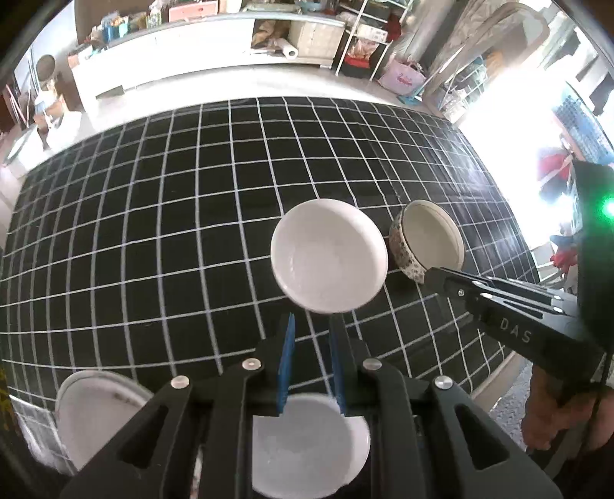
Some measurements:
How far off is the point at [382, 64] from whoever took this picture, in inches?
The point at [382, 64] sits about 50 inches away.
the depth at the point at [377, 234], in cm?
It's roughly 23 centimeters from the lens.
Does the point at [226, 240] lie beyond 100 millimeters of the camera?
Yep
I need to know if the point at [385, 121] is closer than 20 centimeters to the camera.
Nope
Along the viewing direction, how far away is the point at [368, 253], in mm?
Its depth is about 237 millimeters.
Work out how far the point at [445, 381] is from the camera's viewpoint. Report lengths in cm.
The depth is 6 centimeters.
